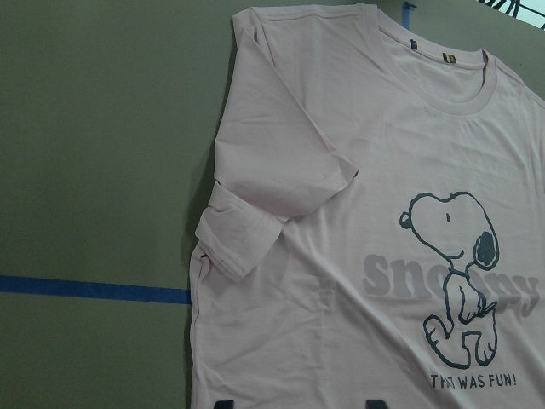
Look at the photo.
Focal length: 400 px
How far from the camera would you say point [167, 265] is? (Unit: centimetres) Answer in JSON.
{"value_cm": 28.0}
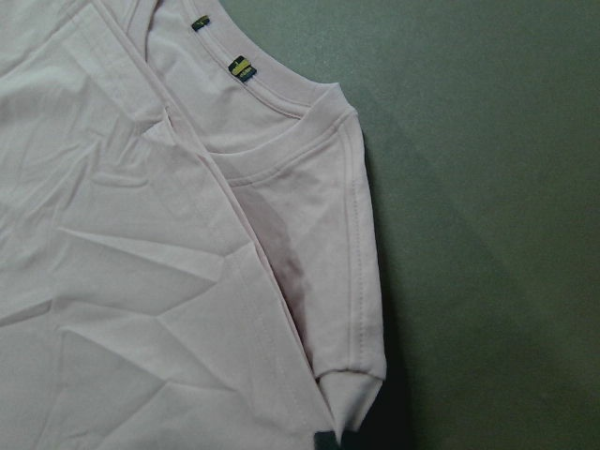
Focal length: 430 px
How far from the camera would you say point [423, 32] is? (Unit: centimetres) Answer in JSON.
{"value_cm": 23.7}
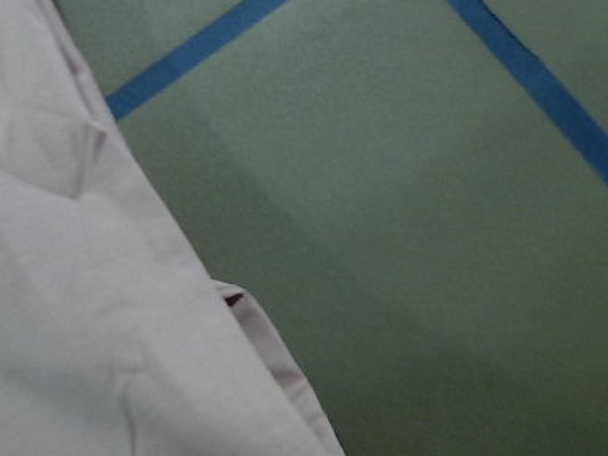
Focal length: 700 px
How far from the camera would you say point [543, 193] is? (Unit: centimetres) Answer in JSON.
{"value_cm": 20.8}
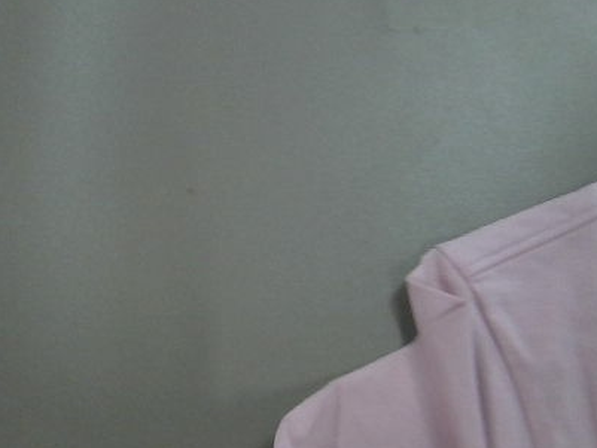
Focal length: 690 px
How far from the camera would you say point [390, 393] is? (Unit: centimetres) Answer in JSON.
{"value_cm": 24.6}
